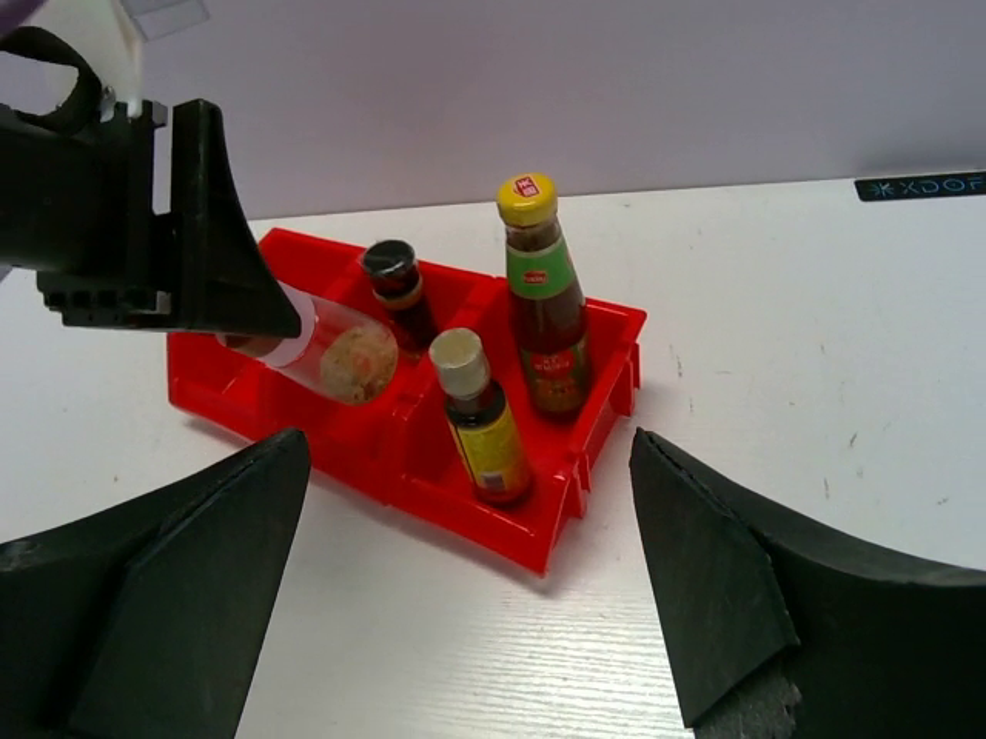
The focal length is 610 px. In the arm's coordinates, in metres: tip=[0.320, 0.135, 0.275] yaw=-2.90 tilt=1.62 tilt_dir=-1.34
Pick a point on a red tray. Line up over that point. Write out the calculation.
Red tray: pixel (389, 447)
Spot straight below the gripper: (583, 707)
Offset right in the picture ≈ -0.107 m
Offset up in the picture ≈ 0.144 m
Picture right, in the arm's axes = (cos(yaw), sin(yaw)) = (cos(-2.90), sin(-2.90)) = (-0.971, -0.239)
Picture up, in the arm's axes = (-sin(yaw), cos(yaw)) = (0.239, -0.971)
Move = offset right × picture right + offset up × picture up = -0.107 × (-0.971, -0.239) + 0.144 × (0.239, -0.971) = (0.138, -0.114) m
Target = tip + move = (0.320, 0.135) + (0.138, -0.114) = (0.458, 0.021) m
Length of the move = √(0.138² + (-0.114)²) = 0.179 m
Lined up before the move (within 0.02 m)? 0.179 ≥ 0.02, so no
